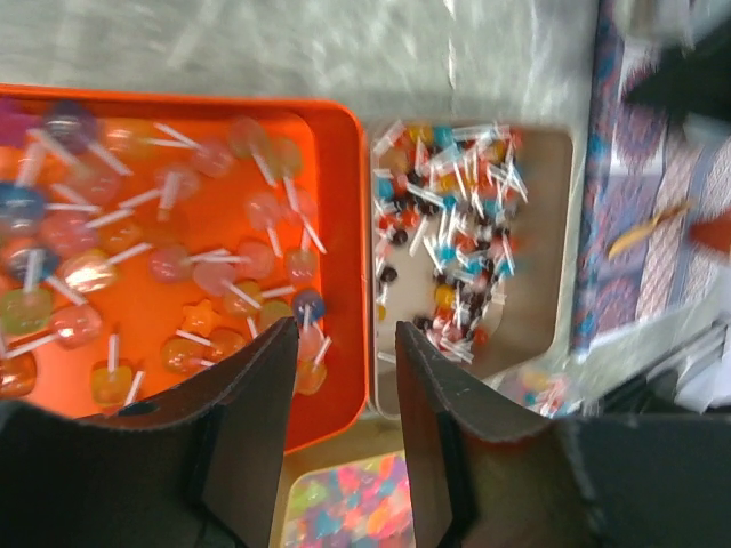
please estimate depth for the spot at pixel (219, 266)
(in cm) 25.8cm
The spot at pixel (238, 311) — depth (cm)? 26.9cm
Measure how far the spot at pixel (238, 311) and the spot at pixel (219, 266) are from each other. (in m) 0.030m
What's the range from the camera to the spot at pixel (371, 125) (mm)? 293mm
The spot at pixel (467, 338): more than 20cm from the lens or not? Yep
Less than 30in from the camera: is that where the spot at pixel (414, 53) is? Yep
